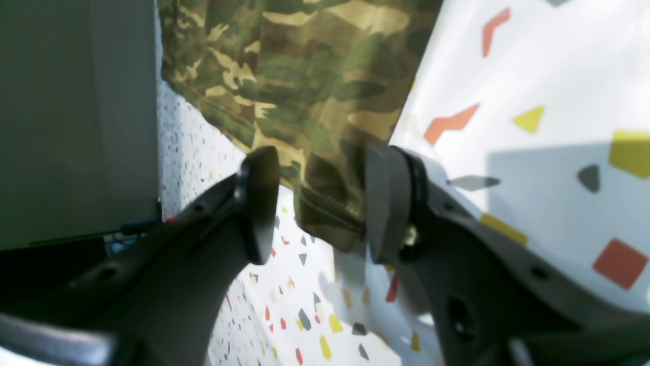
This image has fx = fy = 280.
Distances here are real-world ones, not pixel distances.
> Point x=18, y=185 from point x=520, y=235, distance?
~0.82 m
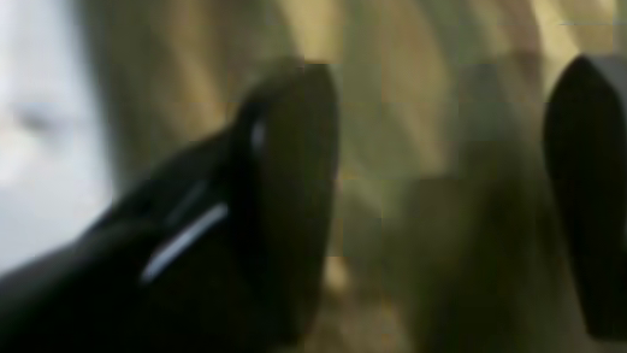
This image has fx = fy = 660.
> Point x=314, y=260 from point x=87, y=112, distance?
~0.06 m
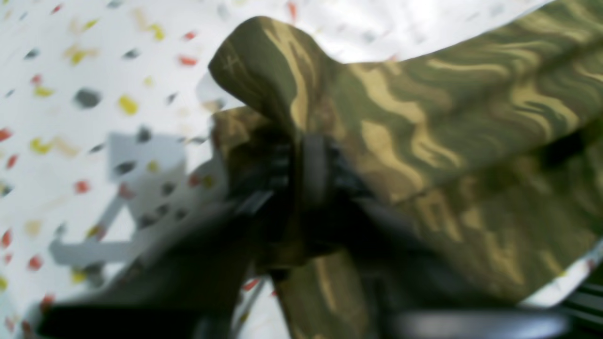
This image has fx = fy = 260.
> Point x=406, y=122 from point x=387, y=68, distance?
~0.05 m
